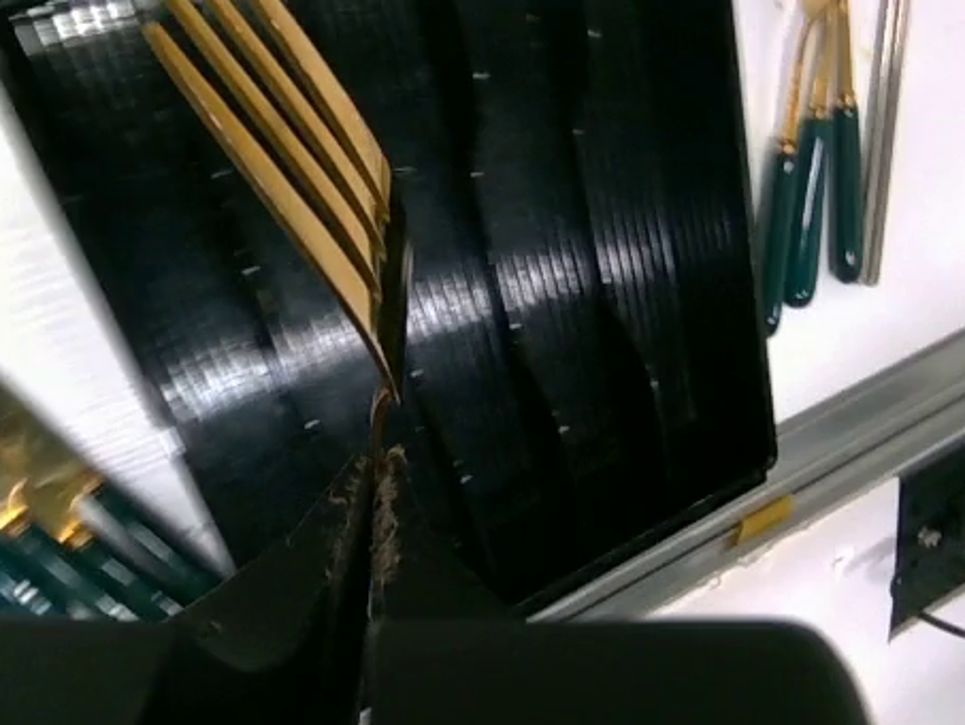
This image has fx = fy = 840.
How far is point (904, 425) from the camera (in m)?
0.457
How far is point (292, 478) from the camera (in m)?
0.311
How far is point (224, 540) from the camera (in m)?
0.307
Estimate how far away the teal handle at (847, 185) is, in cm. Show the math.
True size ≈ 8.1 cm
Edge pixels: (847, 105), (847, 282)
Apparent size = 282 − 105 = 177 px
Depth = focal length × true size ÷ apparent size = 840 × 8.1 ÷ 177 = 38.4 cm
